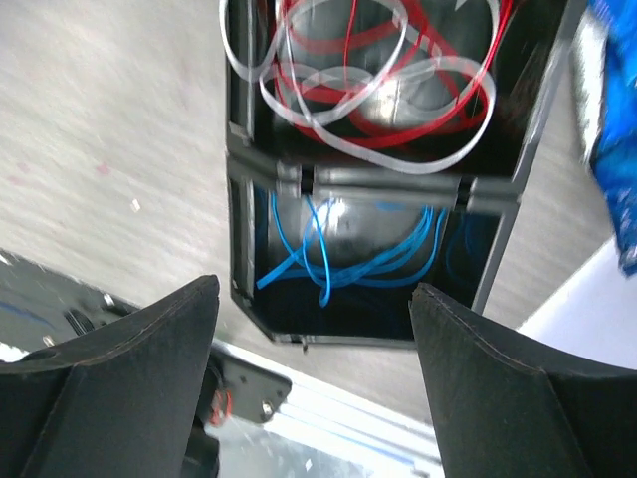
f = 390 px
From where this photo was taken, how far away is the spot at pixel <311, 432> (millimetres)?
~434 mm
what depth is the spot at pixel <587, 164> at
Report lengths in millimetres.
~274 mm
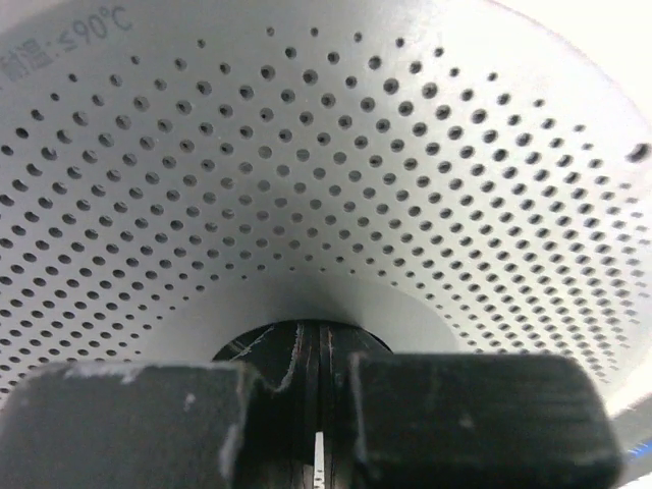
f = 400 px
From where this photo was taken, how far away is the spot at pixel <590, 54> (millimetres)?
~122 mm
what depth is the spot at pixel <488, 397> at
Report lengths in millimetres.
~33 mm
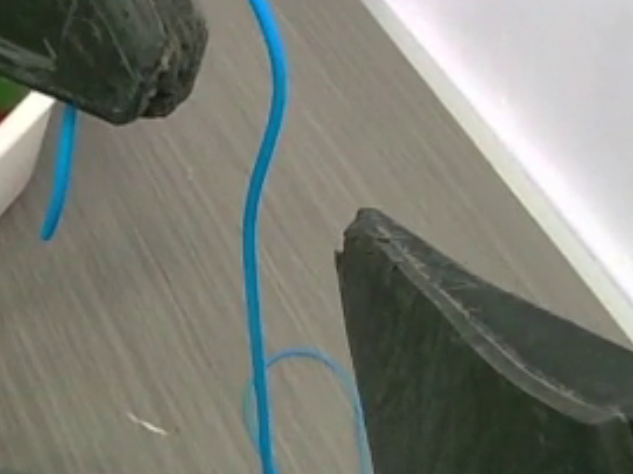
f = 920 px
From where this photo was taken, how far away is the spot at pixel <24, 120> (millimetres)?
~425 mm
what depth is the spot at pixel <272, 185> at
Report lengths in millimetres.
~634 mm
